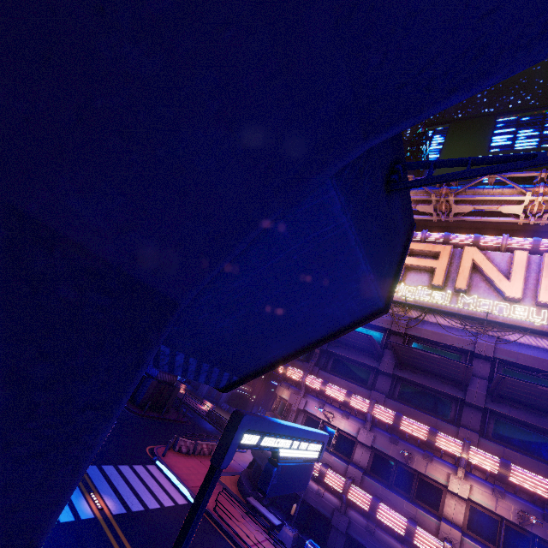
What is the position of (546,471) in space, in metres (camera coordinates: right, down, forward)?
(13.29, 9.62, 13.35)

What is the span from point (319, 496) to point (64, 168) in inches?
846

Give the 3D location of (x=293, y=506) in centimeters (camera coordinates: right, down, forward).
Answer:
(115, 1393, 1642)

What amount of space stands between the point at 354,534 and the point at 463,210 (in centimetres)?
2148

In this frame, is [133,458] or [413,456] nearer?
[413,456]

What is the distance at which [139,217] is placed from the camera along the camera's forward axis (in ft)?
6.15

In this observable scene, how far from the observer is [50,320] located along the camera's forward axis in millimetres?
1708

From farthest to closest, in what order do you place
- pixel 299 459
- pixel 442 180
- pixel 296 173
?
pixel 299 459, pixel 442 180, pixel 296 173

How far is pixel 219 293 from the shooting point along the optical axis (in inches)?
183

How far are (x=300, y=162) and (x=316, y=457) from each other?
31.0ft

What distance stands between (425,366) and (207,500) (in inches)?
629

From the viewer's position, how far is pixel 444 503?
48.2 ft

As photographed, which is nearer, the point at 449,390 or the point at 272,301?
the point at 272,301

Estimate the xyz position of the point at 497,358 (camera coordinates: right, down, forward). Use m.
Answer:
(13.46, 5.07, 16.47)

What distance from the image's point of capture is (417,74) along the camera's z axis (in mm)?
1972

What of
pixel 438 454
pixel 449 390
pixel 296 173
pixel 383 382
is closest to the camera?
pixel 296 173

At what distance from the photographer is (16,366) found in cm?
162

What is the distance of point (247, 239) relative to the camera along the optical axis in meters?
2.44

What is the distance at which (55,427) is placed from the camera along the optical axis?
71.7 inches

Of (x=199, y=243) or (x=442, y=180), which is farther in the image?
(x=442, y=180)

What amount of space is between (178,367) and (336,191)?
4.97 metres

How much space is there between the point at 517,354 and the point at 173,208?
21.3 metres

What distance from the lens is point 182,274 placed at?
2.28 m
